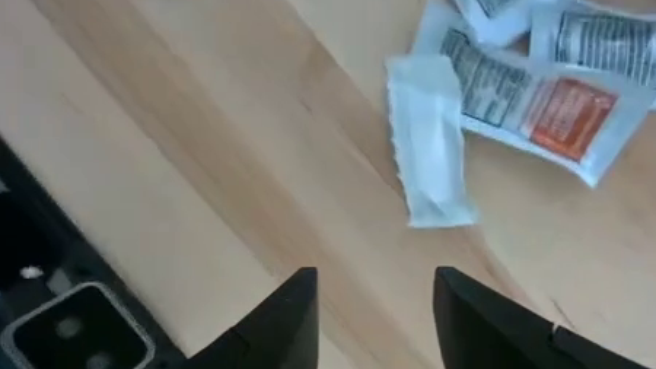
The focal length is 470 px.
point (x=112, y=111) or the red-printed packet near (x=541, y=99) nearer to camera Going with the red-printed packet near (x=541, y=99).
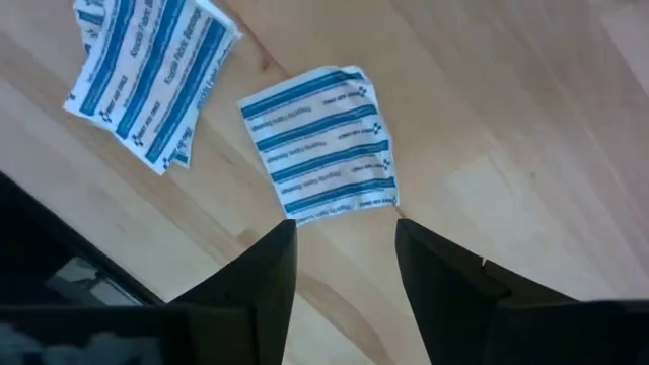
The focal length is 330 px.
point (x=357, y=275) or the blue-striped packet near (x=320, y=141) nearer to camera Going with the blue-striped packet near (x=320, y=141).
